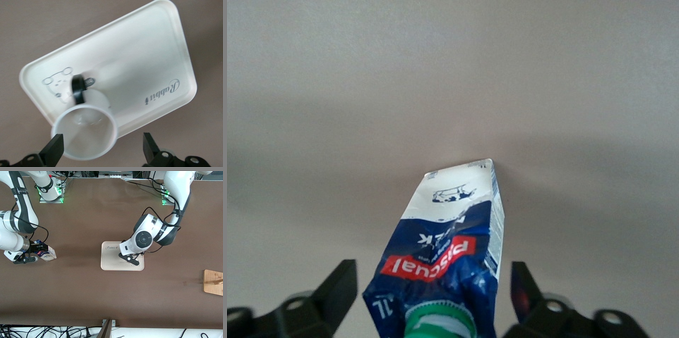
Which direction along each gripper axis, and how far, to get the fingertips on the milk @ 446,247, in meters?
It needs 0.006 m right, 0.017 m up and 0.008 m back.
